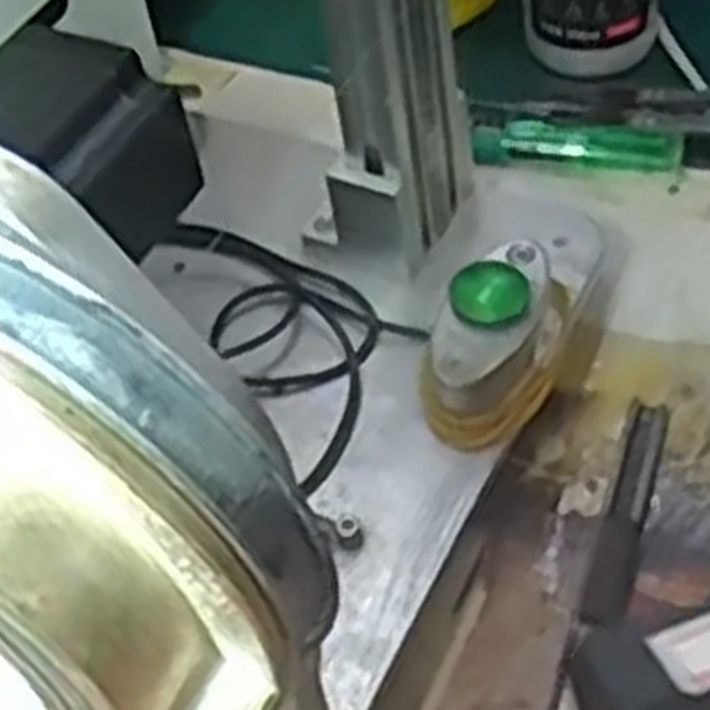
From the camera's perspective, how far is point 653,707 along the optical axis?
28.9cm

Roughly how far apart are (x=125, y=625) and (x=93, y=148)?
0.185 m

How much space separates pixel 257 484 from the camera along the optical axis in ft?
0.709

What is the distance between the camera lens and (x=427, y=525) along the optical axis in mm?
380

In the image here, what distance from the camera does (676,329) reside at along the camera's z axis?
43.2 cm

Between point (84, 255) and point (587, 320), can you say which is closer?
point (84, 255)

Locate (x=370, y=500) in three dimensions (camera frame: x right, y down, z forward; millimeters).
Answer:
(4, 40, 389)

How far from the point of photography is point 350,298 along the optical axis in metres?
0.436

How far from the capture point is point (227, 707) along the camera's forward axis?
0.230 m

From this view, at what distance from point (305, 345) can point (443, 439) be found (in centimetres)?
5.7

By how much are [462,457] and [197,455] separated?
19.2cm

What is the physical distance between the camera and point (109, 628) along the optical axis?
20.9 centimetres

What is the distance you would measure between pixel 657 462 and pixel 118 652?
22.8 cm

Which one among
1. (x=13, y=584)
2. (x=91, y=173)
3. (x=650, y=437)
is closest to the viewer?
(x=13, y=584)

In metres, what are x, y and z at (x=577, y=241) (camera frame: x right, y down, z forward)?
(0.073, -0.037, 0.446)

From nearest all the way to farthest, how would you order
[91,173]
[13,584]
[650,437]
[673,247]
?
[13,584], [91,173], [650,437], [673,247]

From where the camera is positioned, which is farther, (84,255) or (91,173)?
(91,173)

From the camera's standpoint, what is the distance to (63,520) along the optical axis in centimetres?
20.7

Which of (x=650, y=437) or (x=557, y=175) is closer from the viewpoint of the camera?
(x=650, y=437)

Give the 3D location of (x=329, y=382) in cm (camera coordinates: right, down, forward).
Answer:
(-0.8, 0.8, 41.5)

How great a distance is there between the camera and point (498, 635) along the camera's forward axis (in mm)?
381

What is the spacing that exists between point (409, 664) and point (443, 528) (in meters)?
0.036
